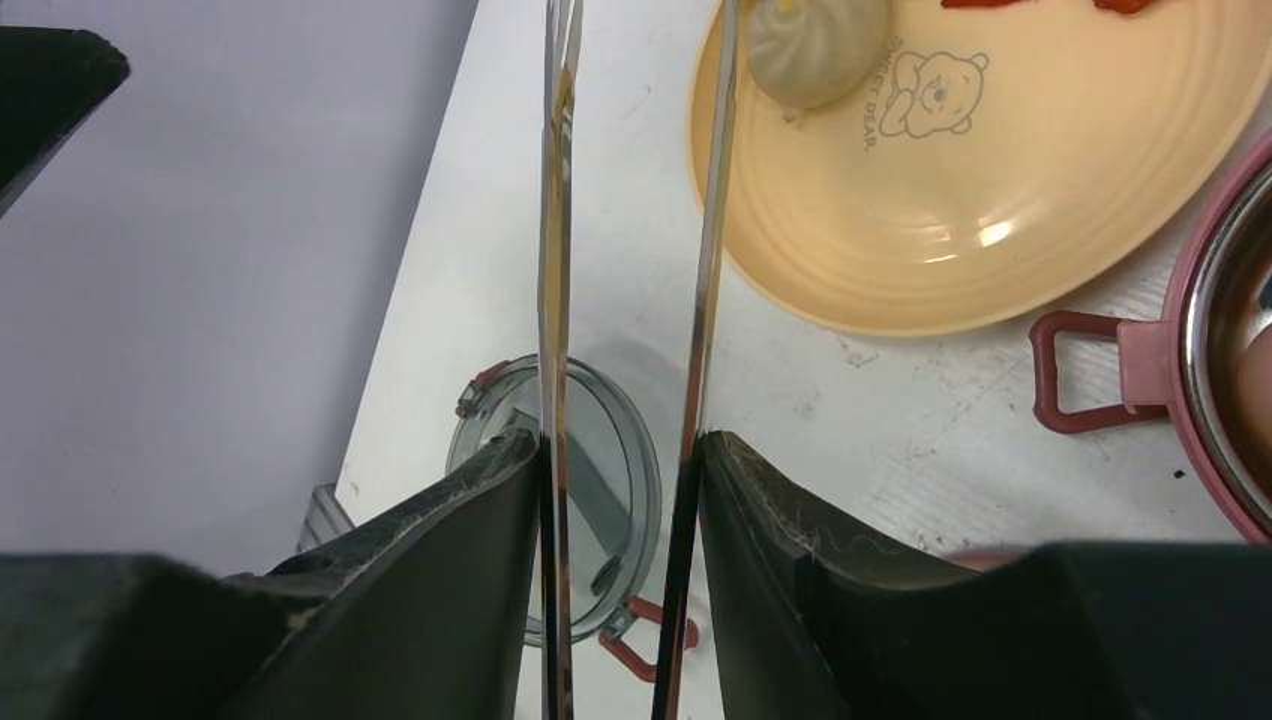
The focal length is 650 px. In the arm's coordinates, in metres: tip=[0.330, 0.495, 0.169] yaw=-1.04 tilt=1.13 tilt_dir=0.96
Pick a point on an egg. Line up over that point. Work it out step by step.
Egg: pixel (1256, 360)
Spot straight below the gripper: (874, 431)
Offset right in the picture ≈ 0.113 m
Offset up in the picture ≈ 0.019 m
Picture right, in the arm's axes = (cos(yaw), sin(yaw)) = (cos(-1.04), sin(-1.04)) = (0.506, -0.862)
Picture up, in the arm's axes = (-sin(yaw), cos(yaw)) = (0.862, 0.506)
Move = offset right · picture right + offset up · picture up = 0.113 · (0.506, -0.862) + 0.019 · (0.862, 0.506) = (0.074, -0.088) m
New position = tip + move = (0.330, 0.495) + (0.074, -0.088) = (0.404, 0.407) m
Length of the move = √(0.074² + (-0.088)²) = 0.115 m
Lined up before moving (within 0.02 m)? 0.115 ≥ 0.02, so no
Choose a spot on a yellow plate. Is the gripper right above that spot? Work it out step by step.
Yellow plate: pixel (960, 191)
Spot straight below the gripper: (874, 431)
Offset right in the picture ≈ 0.039 m
Offset up in the picture ≈ 0.090 m
Picture right, in the arm's axes = (cos(yaw), sin(yaw)) = (cos(-1.04), sin(-1.04)) = (0.506, -0.862)
Picture up, in the arm's axes = (-sin(yaw), cos(yaw)) = (0.862, 0.506)
Move = offset right · picture right + offset up · picture up = 0.039 · (0.506, -0.862) + 0.090 · (0.862, 0.506) = (0.097, 0.012) m
New position = tip + move = (0.330, 0.495) + (0.097, 0.012) = (0.427, 0.507) m
Length of the move = √(0.097² + 0.012²) = 0.098 m
Lined up (within 0.02 m)? 0.098 ≥ 0.02, so no
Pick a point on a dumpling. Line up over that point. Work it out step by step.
Dumpling: pixel (815, 38)
Spot straight below the gripper: (874, 431)
Offset right in the picture ≈ -0.002 m
Offset up in the picture ≈ 0.151 m
Picture right, in the arm's axes = (cos(yaw), sin(yaw)) = (cos(-1.04), sin(-1.04)) = (0.506, -0.862)
Picture up, in the arm's axes = (-sin(yaw), cos(yaw)) = (0.862, 0.506)
Move = offset right · picture right + offset up · picture up = -0.002 · (0.506, -0.862) + 0.151 · (0.862, 0.506) = (0.129, 0.078) m
New position = tip + move = (0.330, 0.495) + (0.129, 0.078) = (0.459, 0.573) m
Length of the move = √(0.129² + 0.078²) = 0.151 m
Lined up before moving (within 0.02 m)? 0.151 ≥ 0.02, so no
